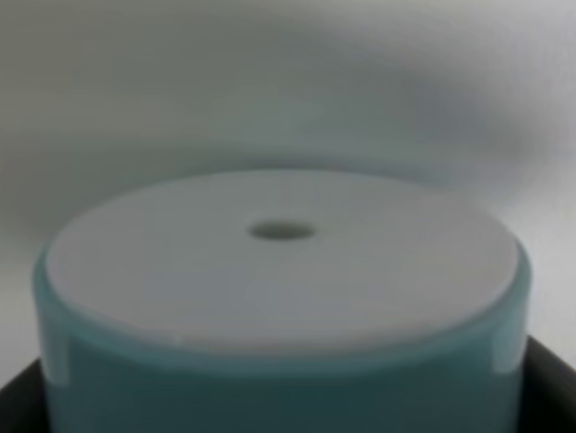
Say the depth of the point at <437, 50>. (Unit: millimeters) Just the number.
132

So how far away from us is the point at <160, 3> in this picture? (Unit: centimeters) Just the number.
13.0

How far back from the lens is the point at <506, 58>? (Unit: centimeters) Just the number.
13.2

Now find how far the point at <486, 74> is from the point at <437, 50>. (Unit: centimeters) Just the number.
1.1

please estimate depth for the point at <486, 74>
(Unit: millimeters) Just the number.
133

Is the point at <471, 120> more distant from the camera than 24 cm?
No.

